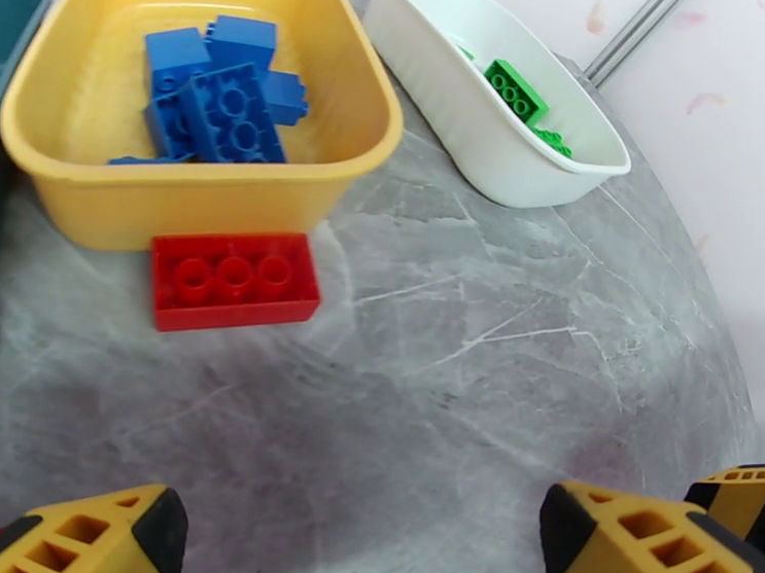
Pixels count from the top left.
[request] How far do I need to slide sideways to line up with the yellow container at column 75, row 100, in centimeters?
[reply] Lining my fingers up with the yellow container at column 75, row 100 takes a sideways move of 16.1 centimeters left.
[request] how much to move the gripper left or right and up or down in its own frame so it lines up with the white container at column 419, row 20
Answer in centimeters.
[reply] The in-plane displacement from the gripper axis to the white container at column 419, row 20 amounts to 3.5 centimeters right and 14.0 centimeters up.
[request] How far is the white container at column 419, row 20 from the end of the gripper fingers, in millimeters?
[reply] Measured from the fingertips, the white container at column 419, row 20 is 283 millimeters away.
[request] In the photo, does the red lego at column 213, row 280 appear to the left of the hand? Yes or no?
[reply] Yes
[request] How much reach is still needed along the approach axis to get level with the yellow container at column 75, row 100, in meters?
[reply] The remaining forward travel before the fingers are even with the yellow container at column 75, row 100 is 0.148 meters.
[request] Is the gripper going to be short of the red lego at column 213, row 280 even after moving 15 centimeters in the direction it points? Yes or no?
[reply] No
